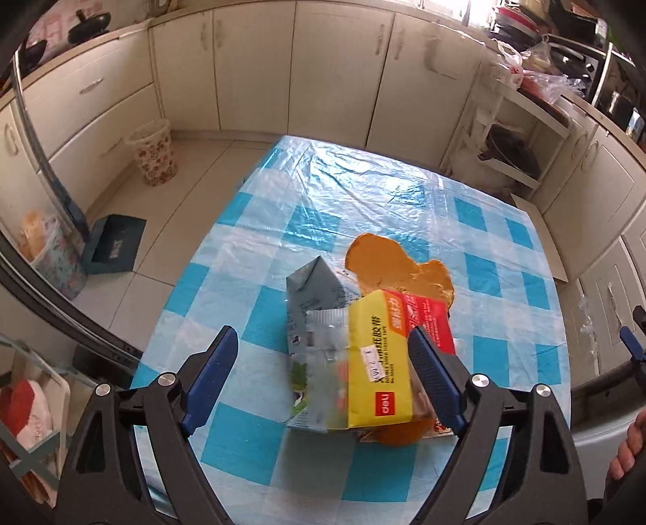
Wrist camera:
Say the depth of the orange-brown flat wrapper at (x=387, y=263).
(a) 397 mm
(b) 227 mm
b
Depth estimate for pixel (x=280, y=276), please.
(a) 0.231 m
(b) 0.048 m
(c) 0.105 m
a
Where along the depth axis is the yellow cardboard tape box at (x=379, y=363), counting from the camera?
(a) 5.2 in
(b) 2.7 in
a
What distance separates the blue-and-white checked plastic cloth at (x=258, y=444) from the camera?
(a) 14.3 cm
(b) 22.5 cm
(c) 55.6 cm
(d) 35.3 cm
a
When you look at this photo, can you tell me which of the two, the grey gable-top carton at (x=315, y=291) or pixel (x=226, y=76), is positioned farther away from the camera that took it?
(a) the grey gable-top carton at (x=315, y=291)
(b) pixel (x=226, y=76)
b
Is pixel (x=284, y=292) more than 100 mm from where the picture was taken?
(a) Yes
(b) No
a
